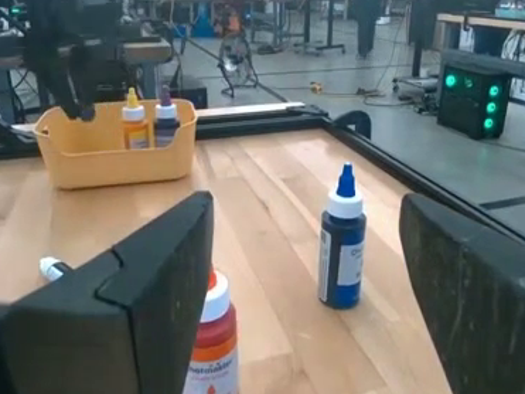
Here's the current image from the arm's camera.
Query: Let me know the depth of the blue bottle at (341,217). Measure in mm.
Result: 353
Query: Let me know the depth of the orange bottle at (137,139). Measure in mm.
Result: 604
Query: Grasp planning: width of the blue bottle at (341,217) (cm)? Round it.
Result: 3
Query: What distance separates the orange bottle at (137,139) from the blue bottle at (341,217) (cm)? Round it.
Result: 34
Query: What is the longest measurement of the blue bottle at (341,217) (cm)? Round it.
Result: 12
